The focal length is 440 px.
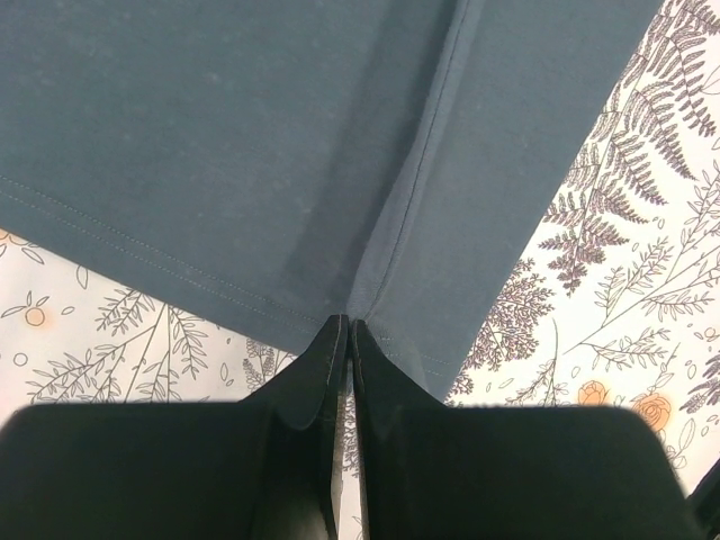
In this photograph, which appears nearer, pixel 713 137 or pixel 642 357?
pixel 713 137

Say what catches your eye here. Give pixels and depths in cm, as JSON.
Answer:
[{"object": "hem", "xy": [371, 258], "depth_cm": 20.4}]

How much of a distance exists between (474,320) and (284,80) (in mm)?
140

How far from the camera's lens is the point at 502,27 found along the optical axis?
0.188 m

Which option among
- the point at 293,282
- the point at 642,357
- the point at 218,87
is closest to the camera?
the point at 218,87

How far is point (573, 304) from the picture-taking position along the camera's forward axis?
224mm

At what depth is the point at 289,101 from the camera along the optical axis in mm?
185

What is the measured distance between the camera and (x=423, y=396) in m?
0.082

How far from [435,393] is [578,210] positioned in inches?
4.48

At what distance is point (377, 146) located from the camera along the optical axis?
19.3 centimetres

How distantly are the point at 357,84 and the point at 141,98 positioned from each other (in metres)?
0.089

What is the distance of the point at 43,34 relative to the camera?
6.66 inches

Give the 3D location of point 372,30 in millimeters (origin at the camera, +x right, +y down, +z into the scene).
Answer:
(9, -101, 182)

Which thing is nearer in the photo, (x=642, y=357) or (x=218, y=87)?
(x=218, y=87)

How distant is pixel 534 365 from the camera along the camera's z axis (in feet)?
0.756

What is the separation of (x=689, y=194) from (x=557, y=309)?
0.086m

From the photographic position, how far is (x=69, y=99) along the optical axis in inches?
6.92

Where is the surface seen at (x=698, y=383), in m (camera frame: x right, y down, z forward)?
(0.195, 0.061, 0.245)
